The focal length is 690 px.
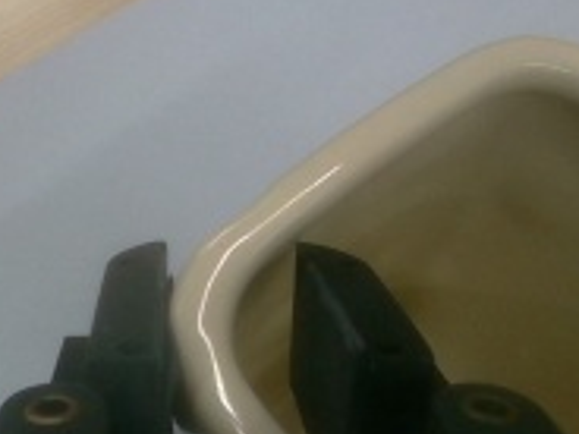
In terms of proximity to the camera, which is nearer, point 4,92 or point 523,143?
point 523,143

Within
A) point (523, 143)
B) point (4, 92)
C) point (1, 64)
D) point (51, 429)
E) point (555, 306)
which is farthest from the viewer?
point (1, 64)

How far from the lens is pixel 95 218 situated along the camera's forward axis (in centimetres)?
20.0

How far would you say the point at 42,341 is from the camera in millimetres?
180

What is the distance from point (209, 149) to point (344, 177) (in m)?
0.14

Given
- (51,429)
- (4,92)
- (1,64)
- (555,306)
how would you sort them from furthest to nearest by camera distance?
(1,64) > (4,92) > (555,306) > (51,429)

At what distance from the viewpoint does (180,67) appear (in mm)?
232

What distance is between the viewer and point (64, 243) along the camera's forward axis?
0.20 metres

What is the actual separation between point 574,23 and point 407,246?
0.17 metres

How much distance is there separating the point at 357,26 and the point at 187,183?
8.9cm

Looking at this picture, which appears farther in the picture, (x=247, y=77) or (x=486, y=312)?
(x=247, y=77)

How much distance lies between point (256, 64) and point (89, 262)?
0.09 meters

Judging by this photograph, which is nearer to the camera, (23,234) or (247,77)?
(23,234)

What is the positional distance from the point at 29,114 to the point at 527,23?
17.7 cm

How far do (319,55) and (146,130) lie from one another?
6.7cm

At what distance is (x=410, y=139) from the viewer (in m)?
0.09

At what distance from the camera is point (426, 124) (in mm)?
87

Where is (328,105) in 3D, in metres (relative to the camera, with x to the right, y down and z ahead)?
(0.012, -0.037, 0.234)

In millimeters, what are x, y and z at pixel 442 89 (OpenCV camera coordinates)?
(18, -15, 87)

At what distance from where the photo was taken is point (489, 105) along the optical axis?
0.09 metres

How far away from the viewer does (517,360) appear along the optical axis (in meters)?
0.15

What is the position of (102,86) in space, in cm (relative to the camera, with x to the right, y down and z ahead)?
(-6.3, -4.4, 22.4)

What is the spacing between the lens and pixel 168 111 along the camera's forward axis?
0.732ft
